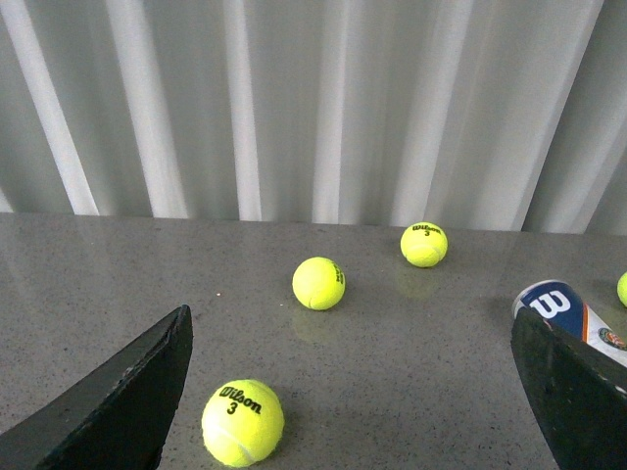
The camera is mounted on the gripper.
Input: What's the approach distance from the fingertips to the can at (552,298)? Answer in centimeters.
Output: About 23.8 centimeters.
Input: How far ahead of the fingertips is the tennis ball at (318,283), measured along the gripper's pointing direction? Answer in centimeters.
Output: That'd be 30.8 centimeters.
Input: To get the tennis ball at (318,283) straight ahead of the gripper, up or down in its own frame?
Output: Go down.
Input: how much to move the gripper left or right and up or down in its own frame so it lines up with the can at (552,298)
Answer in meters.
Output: It's 0.238 meters to the right and 0.181 meters down in the gripper's frame.
